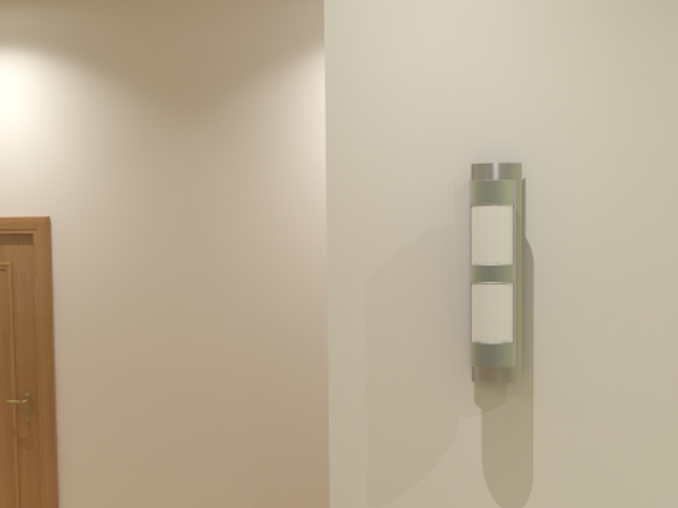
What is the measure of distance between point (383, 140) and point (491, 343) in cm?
64

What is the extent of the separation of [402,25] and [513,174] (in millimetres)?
504

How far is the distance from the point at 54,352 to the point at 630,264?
4566 millimetres

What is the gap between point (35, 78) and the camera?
728 centimetres

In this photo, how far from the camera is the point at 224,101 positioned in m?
7.02

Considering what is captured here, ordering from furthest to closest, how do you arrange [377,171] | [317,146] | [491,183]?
[317,146] > [377,171] > [491,183]

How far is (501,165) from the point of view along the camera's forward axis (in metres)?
3.42

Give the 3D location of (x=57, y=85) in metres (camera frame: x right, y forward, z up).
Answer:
(-1.53, 7.25, 0.91)

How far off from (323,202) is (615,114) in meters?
3.59

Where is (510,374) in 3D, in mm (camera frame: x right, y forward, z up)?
(457, 3416, -320)

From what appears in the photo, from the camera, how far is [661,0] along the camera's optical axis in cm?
336

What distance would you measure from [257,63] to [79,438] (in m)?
2.28

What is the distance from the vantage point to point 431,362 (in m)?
3.50

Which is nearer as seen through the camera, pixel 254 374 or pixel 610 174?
pixel 610 174

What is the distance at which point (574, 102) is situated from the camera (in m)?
3.41

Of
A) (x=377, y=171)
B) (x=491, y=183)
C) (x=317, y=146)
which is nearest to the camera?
(x=491, y=183)

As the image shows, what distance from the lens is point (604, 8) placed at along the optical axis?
3395mm

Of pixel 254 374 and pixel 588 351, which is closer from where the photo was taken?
pixel 588 351

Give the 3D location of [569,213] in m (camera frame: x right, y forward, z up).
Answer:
(0.61, 3.41, 0.11)

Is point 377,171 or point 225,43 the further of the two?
point 225,43

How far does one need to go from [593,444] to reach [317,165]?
12.2ft

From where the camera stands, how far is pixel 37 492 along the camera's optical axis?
7.30 metres

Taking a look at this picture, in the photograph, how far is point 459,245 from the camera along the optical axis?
348cm
